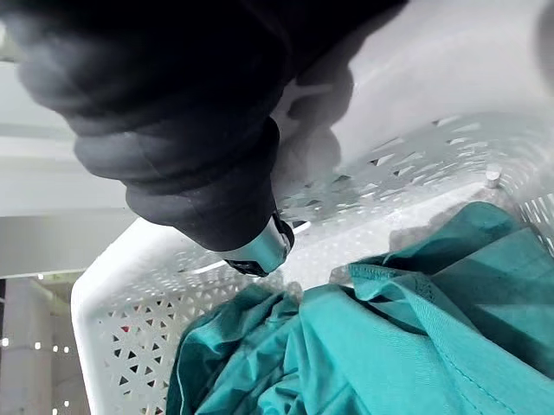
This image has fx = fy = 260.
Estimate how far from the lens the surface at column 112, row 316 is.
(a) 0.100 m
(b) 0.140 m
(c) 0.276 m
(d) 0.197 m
d
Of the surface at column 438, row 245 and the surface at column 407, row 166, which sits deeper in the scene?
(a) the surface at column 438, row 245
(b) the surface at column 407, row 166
a
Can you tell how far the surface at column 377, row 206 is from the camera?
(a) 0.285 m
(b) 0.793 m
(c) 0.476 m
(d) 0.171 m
d
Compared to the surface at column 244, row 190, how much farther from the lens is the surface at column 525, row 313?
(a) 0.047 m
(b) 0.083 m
a
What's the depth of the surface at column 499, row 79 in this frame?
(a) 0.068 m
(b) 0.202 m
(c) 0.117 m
a
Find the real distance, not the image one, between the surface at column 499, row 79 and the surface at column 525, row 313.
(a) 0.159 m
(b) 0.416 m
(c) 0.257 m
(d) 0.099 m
d
